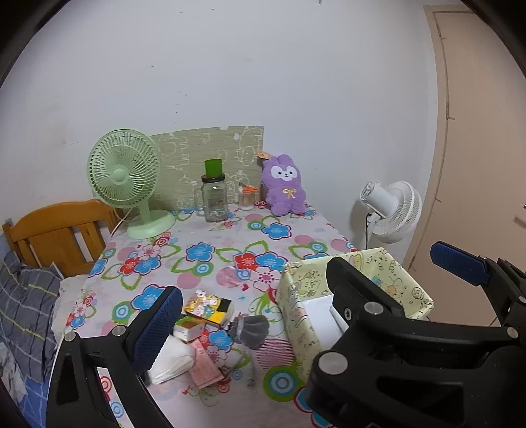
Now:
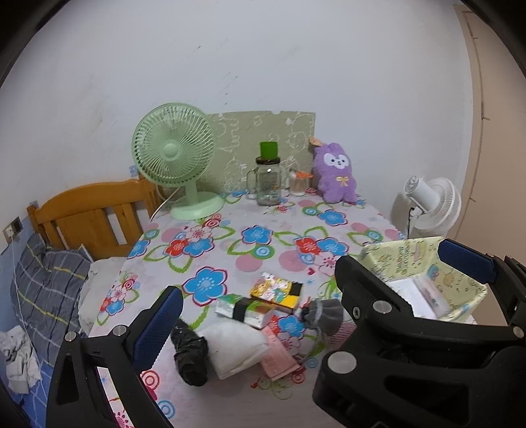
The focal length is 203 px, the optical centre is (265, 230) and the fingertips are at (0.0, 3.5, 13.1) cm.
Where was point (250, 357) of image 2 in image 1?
[174, 367]
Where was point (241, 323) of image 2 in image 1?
[171, 337]
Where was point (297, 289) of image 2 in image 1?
[225, 306]
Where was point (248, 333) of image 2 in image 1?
[176, 345]
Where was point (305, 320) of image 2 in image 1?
[230, 335]
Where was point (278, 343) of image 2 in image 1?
[206, 355]
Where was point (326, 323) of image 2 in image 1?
[248, 338]
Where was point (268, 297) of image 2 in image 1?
[198, 313]
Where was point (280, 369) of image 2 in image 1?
[206, 379]
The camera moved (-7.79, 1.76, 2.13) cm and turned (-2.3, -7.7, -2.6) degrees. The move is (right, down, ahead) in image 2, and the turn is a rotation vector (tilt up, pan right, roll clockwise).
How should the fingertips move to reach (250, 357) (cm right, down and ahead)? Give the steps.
Same point in image 1: (174, 367)
Lens distortion: too large to triangulate
Depth ≈ 20.1 cm
Right of the camera ≈ -1.8 cm
Down from the camera ≈ 14.6 cm
Offset = (right, down, depth) - fingertips = (-1.8, 14.6, 20.1) - (0.0, 3.5, 13.1) = (-1.8, 11.1, 7.0) cm
Between the fingers? no
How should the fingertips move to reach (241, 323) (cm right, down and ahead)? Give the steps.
Same point in image 1: (171, 337)
Lens distortion: too large to triangulate
Depth ≈ 24.3 cm
Right of the camera ≈ -3.1 cm
Down from the camera ≈ 12.1 cm
Offset = (right, down, depth) - fingertips = (-3.1, 12.1, 24.3) - (0.0, 3.5, 13.1) = (-3.1, 8.6, 11.2) cm
Between the fingers? no
